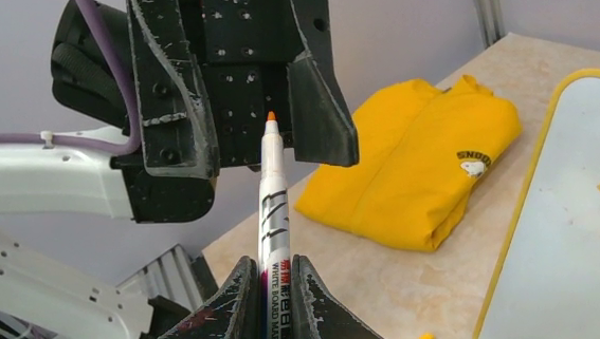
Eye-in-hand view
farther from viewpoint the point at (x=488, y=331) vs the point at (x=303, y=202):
point at (x=303, y=202)
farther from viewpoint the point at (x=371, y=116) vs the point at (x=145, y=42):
point at (x=371, y=116)
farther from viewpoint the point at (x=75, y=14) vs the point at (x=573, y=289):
point at (x=573, y=289)
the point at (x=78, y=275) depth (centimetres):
44
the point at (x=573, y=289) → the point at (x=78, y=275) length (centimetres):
44
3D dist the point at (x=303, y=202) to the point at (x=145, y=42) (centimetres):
54
